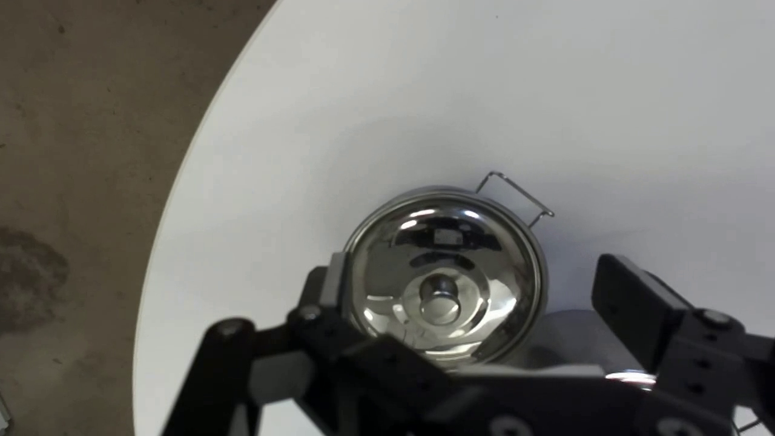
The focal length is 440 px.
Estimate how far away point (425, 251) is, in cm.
20.8
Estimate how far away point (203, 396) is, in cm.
8.6
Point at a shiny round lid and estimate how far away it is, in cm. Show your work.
Pixel: (448, 280)
Endpoints: (355, 232), (536, 315)
Size in the image = sqrt((536 - 355)^2 + (315 - 232)^2) = 199 px
Real size: about 9.5 cm
Distance from the camera = focal length * real size / size in the image = 440 * 9.5 / 199 = 21.0 cm
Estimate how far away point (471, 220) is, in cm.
20.3
